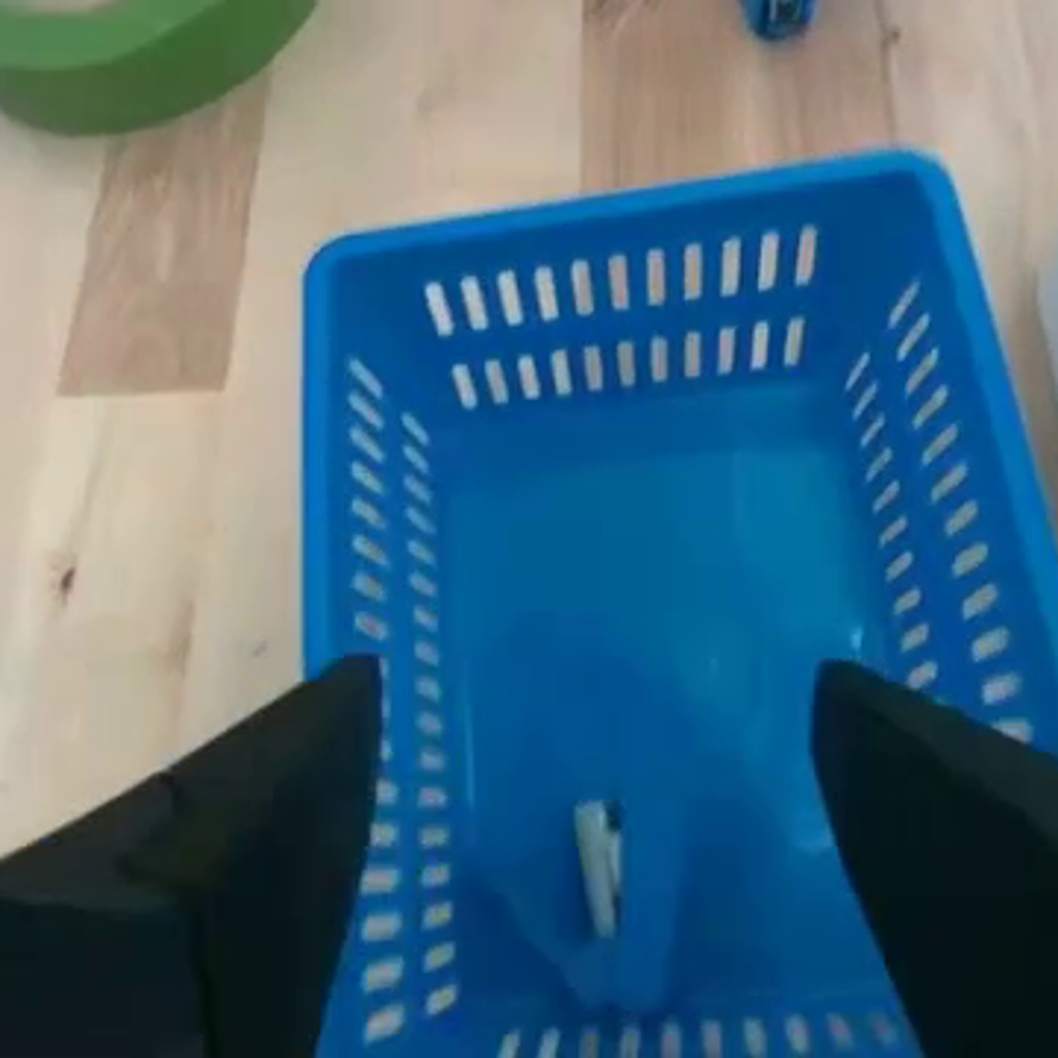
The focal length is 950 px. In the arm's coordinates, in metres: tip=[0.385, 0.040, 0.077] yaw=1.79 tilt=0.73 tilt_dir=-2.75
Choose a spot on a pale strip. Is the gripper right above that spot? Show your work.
Pale strip: at (598, 871)
Going straight down, the gripper lands at: (632, 777)
Offset right in the image ≈ -0.006 m
Offset up in the image ≈ -0.018 m
Image right, in the arm's axes = (cos(yaw), sin(yaw)) = (cos(1.79), sin(1.79)) = (-0.217, 0.976)
Image up, in the arm's axes = (-sin(yaw), cos(yaw)) = (-0.976, -0.217)
Move = offset right × image right + offset up × image up = -0.006 × (-0.217, 0.976) + (-0.018) × (-0.976, -0.217) = (0.019, -0.002) m
New position = tip + move = (0.385, 0.040) + (0.019, -0.002) = (0.404, 0.038) m
Distance to move = √(0.019² + (-0.002)²) = 0.019 m
Lined up (within 0.02 m)? 0.019 < 0.02, so yes
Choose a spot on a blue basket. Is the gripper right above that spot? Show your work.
Blue basket: at (686, 559)
Going straight down, the gripper lands at: (632, 777)
Offset right in the image ≈ 0.013 m
Offset up in the image ≈ 0.044 m
Image right, in the arm's axes = (cos(yaw), sin(yaw)) = (cos(1.79), sin(1.79)) = (-0.217, 0.976)
Image up, in the arm's axes = (-sin(yaw), cos(yaw)) = (-0.976, -0.217)
Move = offset right × image right + offset up × image up = 0.013 × (-0.217, 0.976) + 0.044 × (-0.976, -0.217) = (-0.046, 0.003) m
New position = tip + move = (0.385, 0.040) + (-0.046, 0.003) = (0.339, 0.043) m
Distance to move = √((-0.046)² + 0.003²) = 0.046 m
Lined up (within 0.02 m)? 0.046 ≥ 0.02, so no
